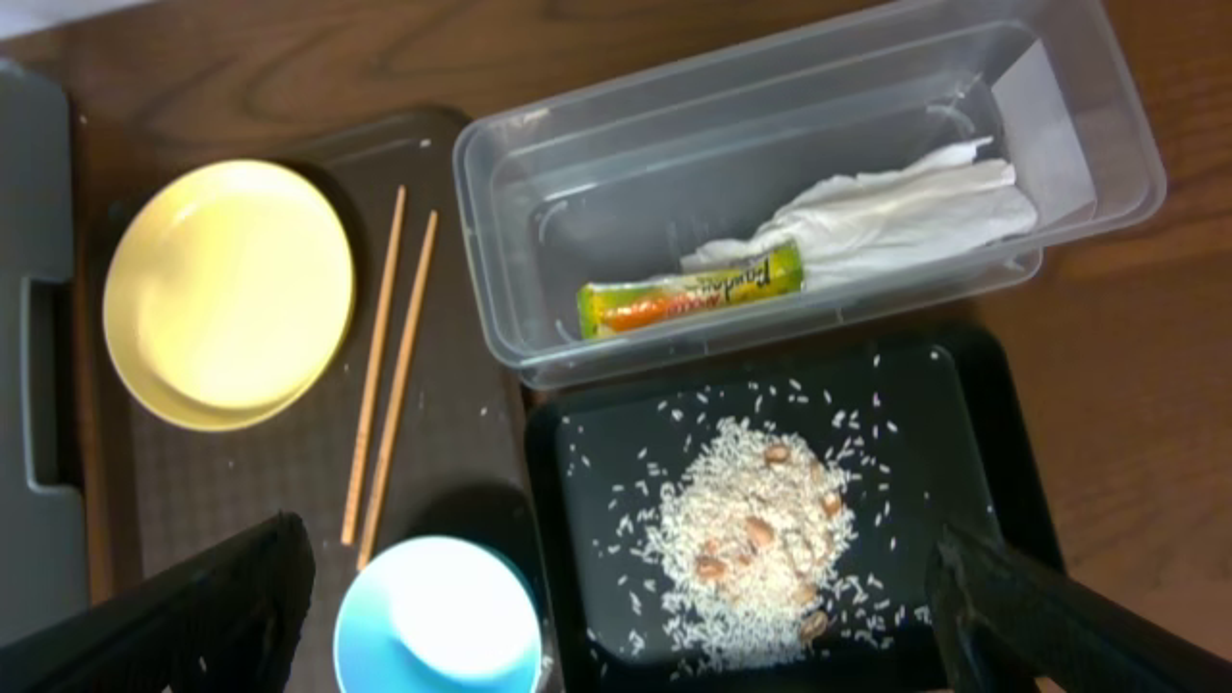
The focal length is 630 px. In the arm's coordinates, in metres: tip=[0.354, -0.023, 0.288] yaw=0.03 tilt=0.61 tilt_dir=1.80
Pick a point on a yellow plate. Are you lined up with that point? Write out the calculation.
Yellow plate: at (228, 291)
Going straight down, the gripper lands at: (677, 480)
Offset right in the picture ≈ -0.315 m
Offset up in the picture ≈ 0.125 m
Picture right, in the arm's axes = (cos(yaw), sin(yaw)) = (cos(0.03), sin(0.03)) = (1.000, 0.030)
Picture up, in the arm's axes = (-sin(yaw), cos(yaw)) = (-0.030, 1.000)
Move = offset right × picture right + offset up × picture up = -0.315 × (1.000, 0.030) + 0.125 × (-0.030, 1.000) = (-0.319, 0.116) m
Target = tip + move = (0.354, -0.023) + (-0.319, 0.116) = (0.035, 0.093) m
Distance to move = √((-0.319)² + 0.116²) = 0.339 m
Lined up (within 0.02 m)? 0.339 ≥ 0.02, so no
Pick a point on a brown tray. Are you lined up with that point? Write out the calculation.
Brown tray: at (206, 482)
Going straight down, the gripper lands at: (677, 480)
Offset right in the picture ≈ -0.319 m
Offset up in the picture ≈ -0.007 m
Picture right, in the arm's axes = (cos(yaw), sin(yaw)) = (cos(0.03), sin(0.03)) = (1.000, 0.030)
Picture up, in the arm's axes = (-sin(yaw), cos(yaw)) = (-0.030, 1.000)
Move = offset right × picture right + offset up × picture up = -0.319 × (1.000, 0.030) + (-0.007) × (-0.030, 1.000) = (-0.319, -0.017) m
Target = tip + move = (0.354, -0.023) + (-0.319, -0.017) = (0.035, -0.040) m
Distance to move = √((-0.319)² + (-0.017)²) = 0.319 m
Lined up (within 0.02 m)? 0.319 ≥ 0.02, so no
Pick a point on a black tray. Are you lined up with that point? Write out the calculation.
Black tray: at (955, 455)
Going straight down, the gripper lands at: (677, 480)
Offset right in the picture ≈ 0.162 m
Offset up in the picture ≈ 0.016 m
Picture right, in the arm's axes = (cos(yaw), sin(yaw)) = (cos(0.03), sin(0.03)) = (1.000, 0.030)
Picture up, in the arm's axes = (-sin(yaw), cos(yaw)) = (-0.030, 1.000)
Move = offset right × picture right + offset up × picture up = 0.162 × (1.000, 0.030) + 0.016 × (-0.030, 1.000) = (0.162, 0.021) m
Target = tip + move = (0.354, -0.023) + (0.162, 0.021) = (0.516, -0.002) m
Distance to move = √(0.162² + 0.021²) = 0.163 m
Lined up (within 0.02 m)? 0.163 ≥ 0.02, so no
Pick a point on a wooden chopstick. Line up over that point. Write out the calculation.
Wooden chopstick: at (430, 233)
Going straight down, the gripper lands at: (677, 480)
Offset right in the picture ≈ -0.165 m
Offset up in the picture ≈ 0.161 m
Picture right, in the arm's axes = (cos(yaw), sin(yaw)) = (cos(0.03), sin(0.03)) = (1.000, 0.030)
Picture up, in the arm's axes = (-sin(yaw), cos(yaw)) = (-0.030, 1.000)
Move = offset right × picture right + offset up × picture up = -0.165 × (1.000, 0.030) + 0.161 × (-0.030, 1.000) = (-0.170, 0.156) m
Target = tip + move = (0.354, -0.023) + (-0.170, 0.156) = (0.184, 0.133) m
Distance to move = √((-0.170)² + 0.156²) = 0.231 m
Already lined up (within 0.02 m)? 0.231 ≥ 0.02, so no
